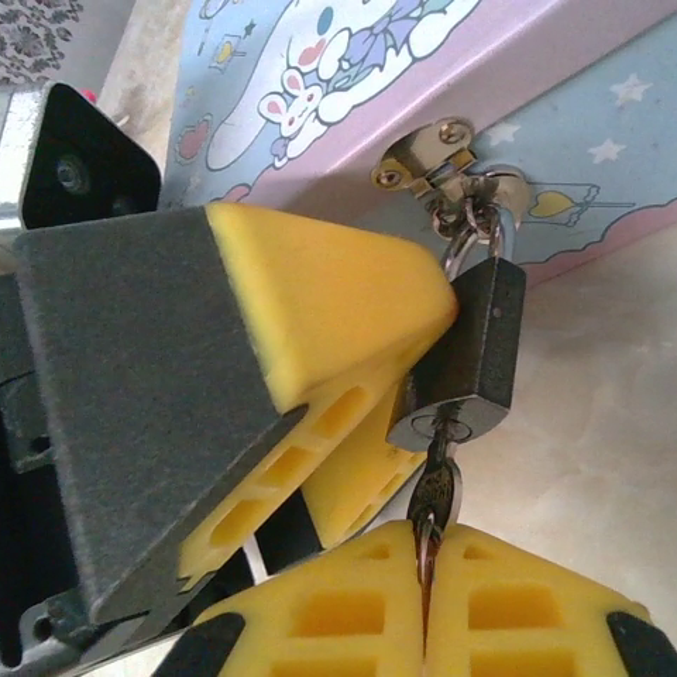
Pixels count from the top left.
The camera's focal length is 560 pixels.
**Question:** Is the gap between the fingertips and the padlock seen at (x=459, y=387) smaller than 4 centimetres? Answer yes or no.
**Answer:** yes

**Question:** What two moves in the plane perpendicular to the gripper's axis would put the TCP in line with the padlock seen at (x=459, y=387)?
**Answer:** 0.6 centimetres right and 2.8 centimetres up

